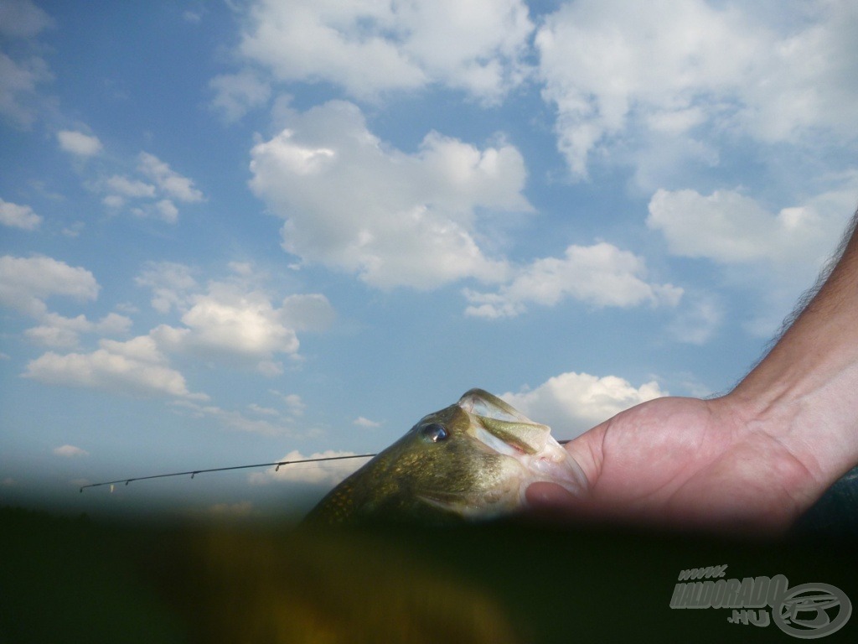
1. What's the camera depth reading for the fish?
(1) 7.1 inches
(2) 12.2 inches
(2)
